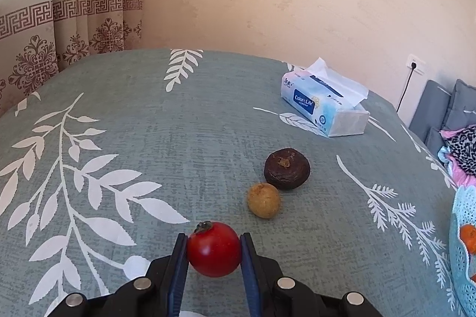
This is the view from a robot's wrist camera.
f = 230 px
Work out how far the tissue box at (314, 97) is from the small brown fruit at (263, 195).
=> 20 centimeters
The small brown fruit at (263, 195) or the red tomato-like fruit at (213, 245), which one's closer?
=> the red tomato-like fruit
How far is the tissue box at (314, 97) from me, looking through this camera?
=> 28 centimeters
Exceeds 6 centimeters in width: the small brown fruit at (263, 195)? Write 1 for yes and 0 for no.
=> 0
